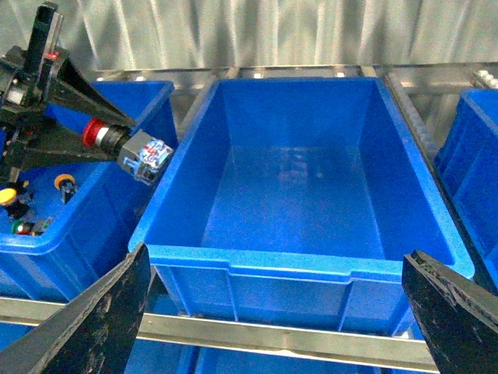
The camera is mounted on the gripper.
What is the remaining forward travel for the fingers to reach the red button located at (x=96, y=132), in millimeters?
Roughly 191 millimeters.
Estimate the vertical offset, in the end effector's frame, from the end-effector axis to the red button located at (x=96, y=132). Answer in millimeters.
Down by 24 millimeters.
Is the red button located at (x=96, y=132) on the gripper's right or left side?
Left.
